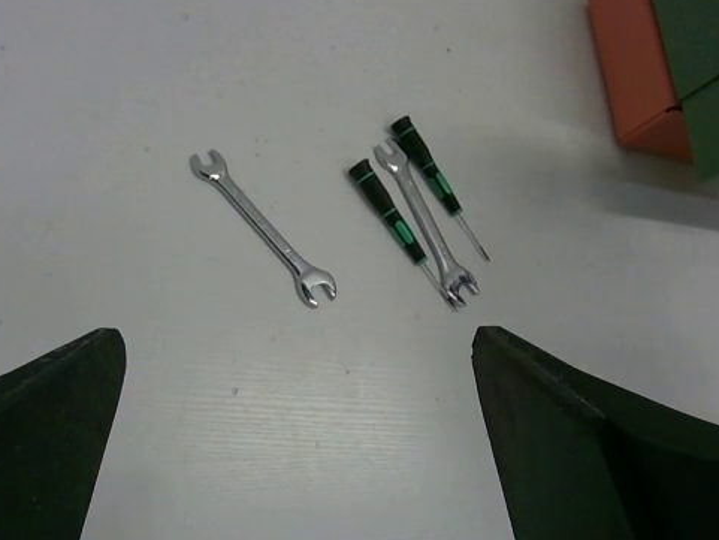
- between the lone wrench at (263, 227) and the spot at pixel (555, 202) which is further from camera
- The spot at pixel (555, 202)
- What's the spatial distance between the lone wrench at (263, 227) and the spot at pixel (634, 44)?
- 441 millimetres
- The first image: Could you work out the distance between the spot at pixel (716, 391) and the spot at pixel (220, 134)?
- 511 millimetres
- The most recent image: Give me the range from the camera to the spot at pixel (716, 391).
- 570 millimetres
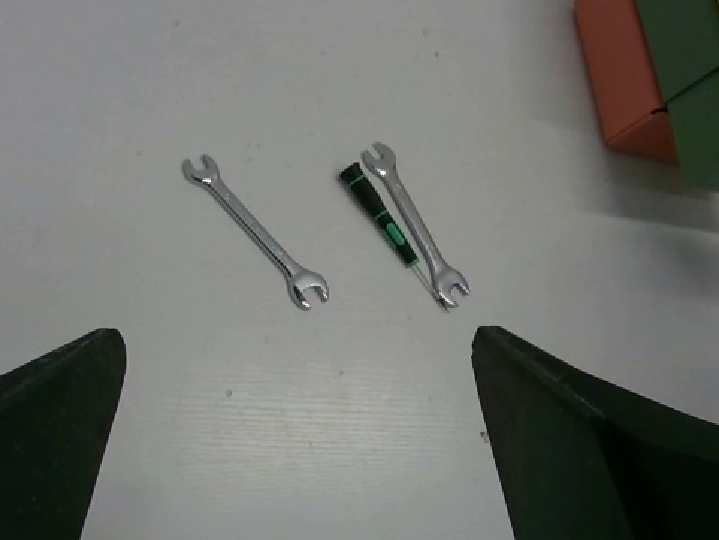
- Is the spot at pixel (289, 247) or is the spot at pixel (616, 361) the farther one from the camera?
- The spot at pixel (616, 361)
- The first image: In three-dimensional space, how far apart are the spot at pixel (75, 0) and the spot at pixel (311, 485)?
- 389 millimetres
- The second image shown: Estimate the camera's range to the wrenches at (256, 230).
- 408 millimetres
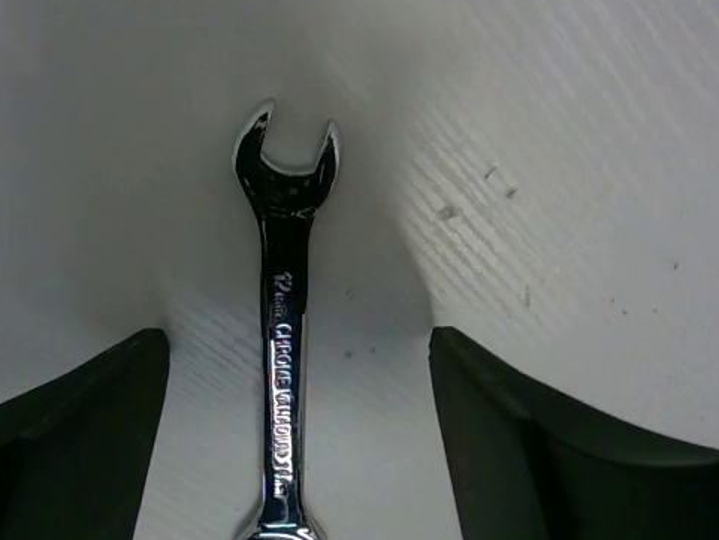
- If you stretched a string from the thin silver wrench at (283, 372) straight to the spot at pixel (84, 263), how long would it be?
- 52 millimetres
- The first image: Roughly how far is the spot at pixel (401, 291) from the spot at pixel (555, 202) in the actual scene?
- 199 millimetres
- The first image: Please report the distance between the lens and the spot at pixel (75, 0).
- 420 millimetres
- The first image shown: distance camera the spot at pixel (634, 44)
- 609 millimetres
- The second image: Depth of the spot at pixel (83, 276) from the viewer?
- 349 millimetres
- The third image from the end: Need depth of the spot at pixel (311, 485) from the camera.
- 382 millimetres
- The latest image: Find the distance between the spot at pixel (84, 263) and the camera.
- 123 millimetres
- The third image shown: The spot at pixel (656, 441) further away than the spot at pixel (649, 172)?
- No
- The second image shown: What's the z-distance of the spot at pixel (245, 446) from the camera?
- 362 millimetres
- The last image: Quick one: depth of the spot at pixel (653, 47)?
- 123 millimetres
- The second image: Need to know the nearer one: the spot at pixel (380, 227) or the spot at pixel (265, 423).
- The spot at pixel (265, 423)
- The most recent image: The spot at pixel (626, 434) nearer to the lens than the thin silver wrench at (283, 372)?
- Yes
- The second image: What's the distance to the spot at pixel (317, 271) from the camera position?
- 424 millimetres
